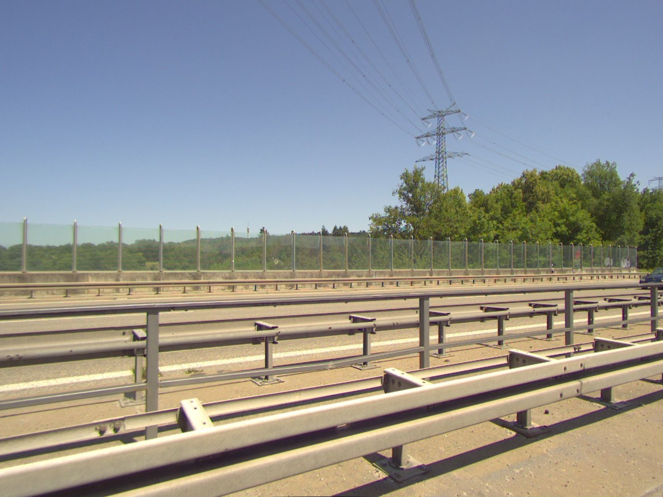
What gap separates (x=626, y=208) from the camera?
51.0 meters

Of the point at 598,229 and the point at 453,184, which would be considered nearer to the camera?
the point at 598,229

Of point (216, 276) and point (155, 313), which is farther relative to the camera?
point (216, 276)

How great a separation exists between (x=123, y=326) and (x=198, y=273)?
45.2ft

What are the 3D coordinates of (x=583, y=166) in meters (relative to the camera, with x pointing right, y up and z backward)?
(32.36, 10.09, -53.13)

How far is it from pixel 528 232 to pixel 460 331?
39.7m

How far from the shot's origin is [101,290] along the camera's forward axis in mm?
20387

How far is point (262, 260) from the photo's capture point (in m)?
25.0

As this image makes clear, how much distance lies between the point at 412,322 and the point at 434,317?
0.43m

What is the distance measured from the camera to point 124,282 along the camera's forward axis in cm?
1987

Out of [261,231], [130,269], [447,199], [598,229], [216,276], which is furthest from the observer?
[447,199]

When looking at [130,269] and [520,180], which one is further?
[520,180]

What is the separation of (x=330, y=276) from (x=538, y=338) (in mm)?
19212

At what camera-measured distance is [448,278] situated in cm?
3211

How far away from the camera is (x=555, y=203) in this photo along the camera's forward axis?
2249 inches

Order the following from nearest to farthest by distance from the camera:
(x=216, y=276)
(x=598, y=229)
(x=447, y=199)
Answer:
(x=216, y=276) → (x=598, y=229) → (x=447, y=199)

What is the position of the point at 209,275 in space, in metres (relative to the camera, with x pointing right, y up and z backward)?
(-6.98, -1.47, -23.18)

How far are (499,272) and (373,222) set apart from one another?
33449mm

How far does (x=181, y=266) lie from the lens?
22.5 metres

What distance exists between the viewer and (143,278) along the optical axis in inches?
841

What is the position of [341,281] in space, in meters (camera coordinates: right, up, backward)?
(0.64, -2.20, -27.89)

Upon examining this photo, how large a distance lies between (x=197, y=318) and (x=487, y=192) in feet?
222

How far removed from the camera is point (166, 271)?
22012mm
